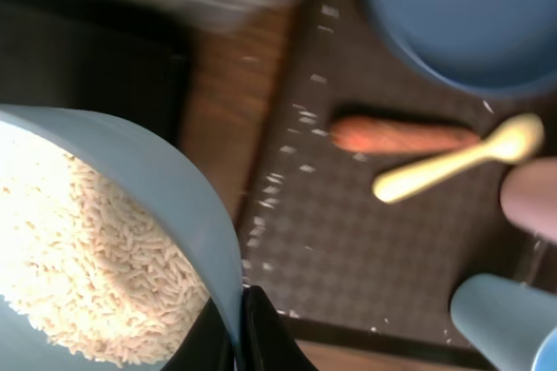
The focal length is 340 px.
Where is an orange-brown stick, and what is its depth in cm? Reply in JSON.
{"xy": [364, 134], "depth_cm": 23.8}
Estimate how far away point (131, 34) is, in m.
0.230
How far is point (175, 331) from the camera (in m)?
0.119
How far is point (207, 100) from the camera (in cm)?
24.7
